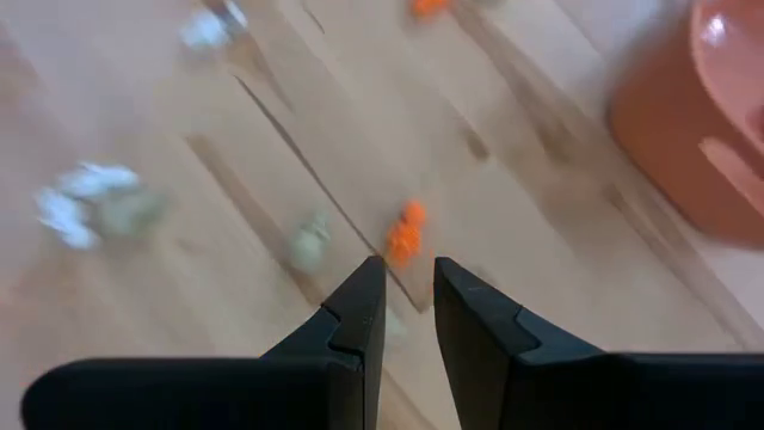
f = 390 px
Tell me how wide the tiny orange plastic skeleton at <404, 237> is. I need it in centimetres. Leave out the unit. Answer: 1.7
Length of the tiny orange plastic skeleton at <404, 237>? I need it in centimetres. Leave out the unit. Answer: 3.5
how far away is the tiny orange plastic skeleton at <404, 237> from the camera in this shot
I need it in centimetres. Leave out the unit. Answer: 20.6
